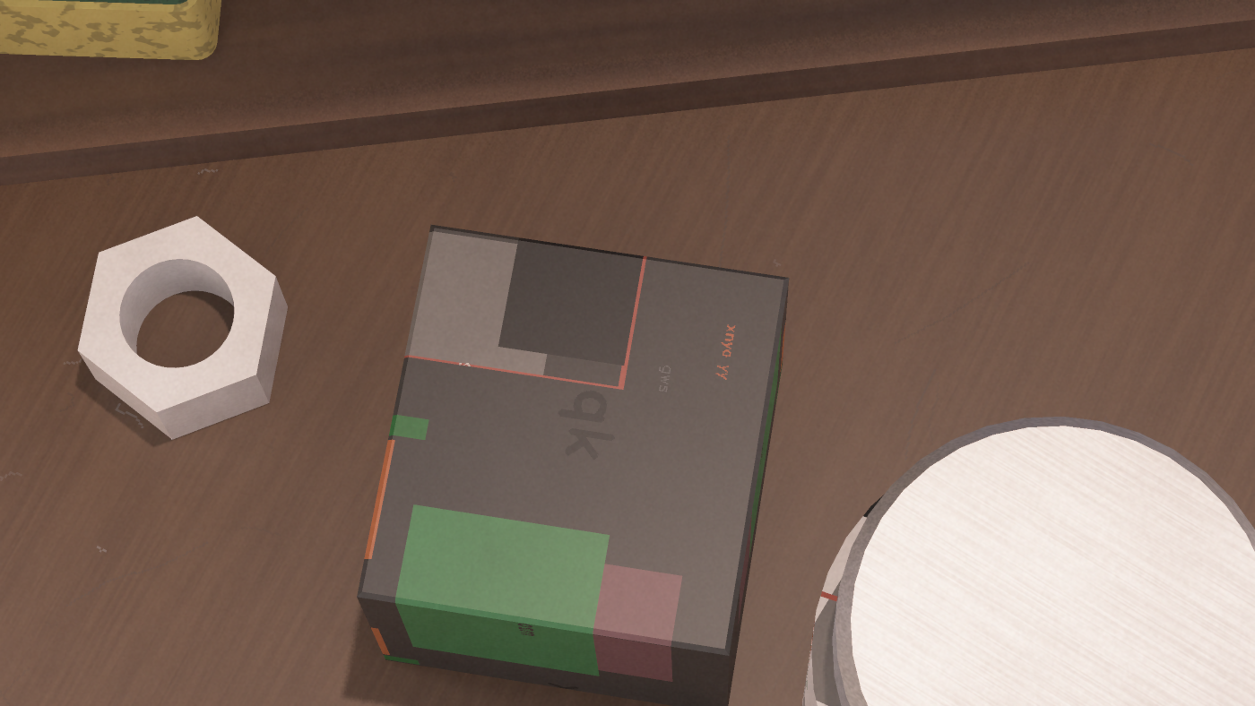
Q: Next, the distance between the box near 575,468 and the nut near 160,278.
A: about 9.8 cm
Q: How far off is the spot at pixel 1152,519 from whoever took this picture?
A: about 41.9 cm
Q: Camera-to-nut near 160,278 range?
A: about 54.7 cm
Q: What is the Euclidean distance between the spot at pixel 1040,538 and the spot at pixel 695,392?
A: about 9.3 cm
